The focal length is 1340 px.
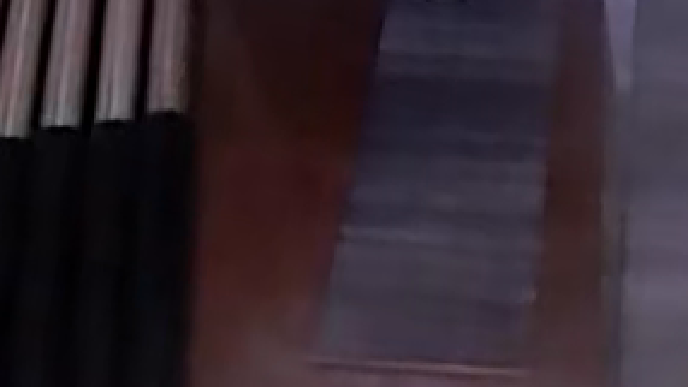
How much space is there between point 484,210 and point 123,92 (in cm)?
15.6

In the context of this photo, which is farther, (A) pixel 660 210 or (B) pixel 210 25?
(B) pixel 210 25

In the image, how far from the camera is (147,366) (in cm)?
48.6

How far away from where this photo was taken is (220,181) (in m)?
0.547

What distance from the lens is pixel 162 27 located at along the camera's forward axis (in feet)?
1.894

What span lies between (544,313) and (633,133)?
0.287 feet

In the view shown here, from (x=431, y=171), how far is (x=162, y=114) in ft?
0.367

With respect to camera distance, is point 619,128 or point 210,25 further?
point 210,25

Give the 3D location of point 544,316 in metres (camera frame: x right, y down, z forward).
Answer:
(0.074, 0.045, 0.494)

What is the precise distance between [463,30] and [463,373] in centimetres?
15.7

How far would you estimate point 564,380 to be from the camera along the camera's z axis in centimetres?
47.8

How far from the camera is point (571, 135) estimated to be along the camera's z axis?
53.3 cm

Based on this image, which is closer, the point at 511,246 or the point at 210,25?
the point at 511,246

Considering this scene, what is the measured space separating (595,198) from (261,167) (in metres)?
0.137

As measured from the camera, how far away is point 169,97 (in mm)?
557

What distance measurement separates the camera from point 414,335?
49.9 centimetres

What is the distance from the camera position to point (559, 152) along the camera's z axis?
1.735 feet

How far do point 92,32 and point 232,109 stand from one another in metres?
0.067

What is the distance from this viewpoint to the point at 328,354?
1.634ft

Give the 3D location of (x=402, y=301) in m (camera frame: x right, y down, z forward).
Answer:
(0.022, 0.041, 0.507)

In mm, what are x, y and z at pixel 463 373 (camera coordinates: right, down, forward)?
(43, 66, 487)
